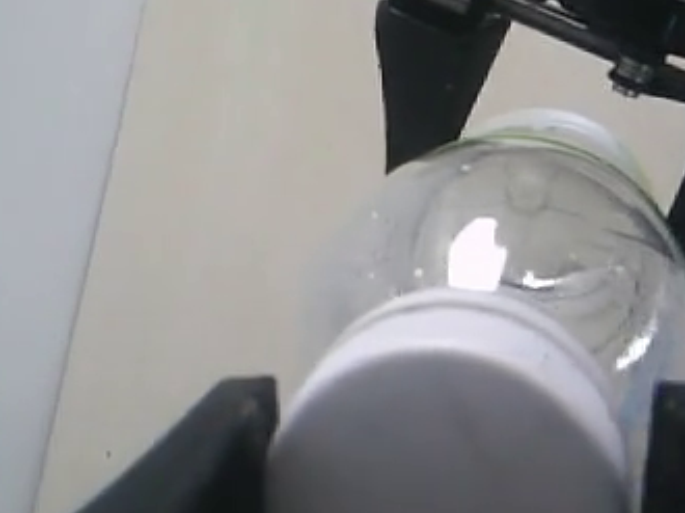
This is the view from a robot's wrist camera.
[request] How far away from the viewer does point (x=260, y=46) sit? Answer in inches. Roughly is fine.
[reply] approximately 18 in
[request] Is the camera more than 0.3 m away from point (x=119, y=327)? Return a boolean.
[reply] true
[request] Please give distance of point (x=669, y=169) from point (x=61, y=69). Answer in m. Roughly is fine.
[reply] approximately 0.25 m
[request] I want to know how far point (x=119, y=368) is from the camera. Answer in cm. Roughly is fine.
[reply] approximately 41 cm
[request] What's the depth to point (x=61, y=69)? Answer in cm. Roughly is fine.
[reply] approximately 43 cm
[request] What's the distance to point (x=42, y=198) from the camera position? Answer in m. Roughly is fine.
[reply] approximately 0.41 m
